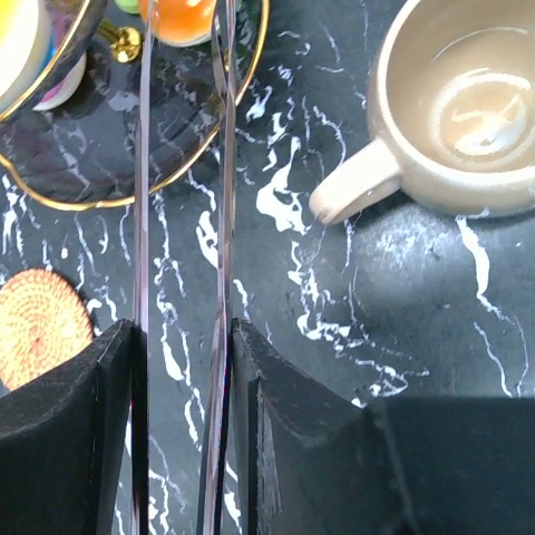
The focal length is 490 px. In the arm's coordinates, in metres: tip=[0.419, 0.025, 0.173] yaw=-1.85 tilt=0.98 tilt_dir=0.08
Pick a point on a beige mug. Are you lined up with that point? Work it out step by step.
Beige mug: pixel (512, 78)
Where the gripper would land if lowered vertically: (310, 304)
Error right in the picture ≈ 0.103 m
Error up in the picture ≈ 0.112 m
Picture right, in the arm's axes = (cos(yaw), sin(yaw)) = (cos(-1.85), sin(-1.85)) = (-0.276, -0.961)
Picture up, in the arm's axes = (-sin(yaw), cos(yaw)) = (0.961, -0.276)
Move = error right * picture right + error up * picture up = 0.103 * (-0.276, -0.961) + 0.112 * (0.961, -0.276) = (0.079, -0.130) m
New position = tip + move = (0.419, 0.025) + (0.079, -0.130) = (0.498, -0.105) m
Length of the move = sqrt(0.079^2 + (-0.130)^2) = 0.152 m
Lined up (within 0.02 m)? 0.152 >= 0.02, so no
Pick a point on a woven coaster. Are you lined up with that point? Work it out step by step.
Woven coaster: pixel (39, 320)
Where the gripper would land if lowered vertically: (310, 304)
Error right in the picture ≈ -0.212 m
Error up in the picture ≈ -0.016 m
Picture right, in the arm's axes = (cos(yaw), sin(yaw)) = (cos(-1.85), sin(-1.85)) = (-0.276, -0.961)
Picture up, in the arm's axes = (-sin(yaw), cos(yaw)) = (0.961, -0.276)
Move = error right * picture right + error up * picture up = -0.212 * (-0.276, -0.961) + (-0.016) * (0.961, -0.276) = (0.043, 0.208) m
New position = tip + move = (0.419, 0.025) + (0.043, 0.208) = (0.462, 0.233) m
Length of the move = sqrt(0.043^2 + 0.208^2) = 0.212 m
Lined up (within 0.02 m)? 0.212 >= 0.02, so no
